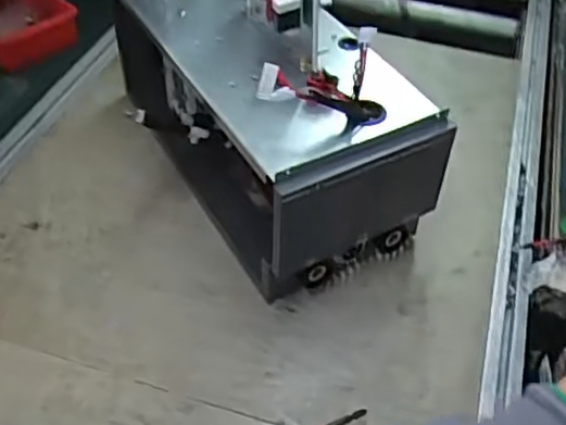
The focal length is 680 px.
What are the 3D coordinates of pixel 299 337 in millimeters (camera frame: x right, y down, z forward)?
(17, 130, 714)

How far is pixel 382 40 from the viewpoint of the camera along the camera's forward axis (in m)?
1.07

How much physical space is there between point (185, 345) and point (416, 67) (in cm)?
61.2

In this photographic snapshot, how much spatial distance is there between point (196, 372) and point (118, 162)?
33.7cm

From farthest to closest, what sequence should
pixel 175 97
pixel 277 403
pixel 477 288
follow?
pixel 175 97
pixel 477 288
pixel 277 403

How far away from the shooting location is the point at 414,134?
64.0 centimetres

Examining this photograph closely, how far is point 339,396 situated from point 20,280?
1.200 ft

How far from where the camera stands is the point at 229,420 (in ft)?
2.13

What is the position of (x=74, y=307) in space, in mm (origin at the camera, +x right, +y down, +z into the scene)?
(-215, 97, 717)

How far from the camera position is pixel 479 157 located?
0.97 meters

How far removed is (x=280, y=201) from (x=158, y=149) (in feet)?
1.18

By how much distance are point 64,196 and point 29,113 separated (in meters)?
0.20

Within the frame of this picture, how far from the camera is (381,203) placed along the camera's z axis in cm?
67.8

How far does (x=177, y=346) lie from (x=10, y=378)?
6.32 inches

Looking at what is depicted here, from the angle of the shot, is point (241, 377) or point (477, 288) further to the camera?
point (477, 288)

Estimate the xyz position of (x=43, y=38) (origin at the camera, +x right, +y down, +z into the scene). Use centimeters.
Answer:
(-35.7, -26.0, 102.3)

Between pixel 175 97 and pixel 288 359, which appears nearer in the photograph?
pixel 288 359

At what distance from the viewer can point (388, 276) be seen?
2.508 ft

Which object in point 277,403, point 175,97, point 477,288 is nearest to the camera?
point 277,403

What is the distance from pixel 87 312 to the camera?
71.1 centimetres

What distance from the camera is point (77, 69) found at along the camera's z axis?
106.8 cm

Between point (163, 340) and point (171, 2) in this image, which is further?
point (171, 2)

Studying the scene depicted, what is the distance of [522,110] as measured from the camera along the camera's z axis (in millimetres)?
1025
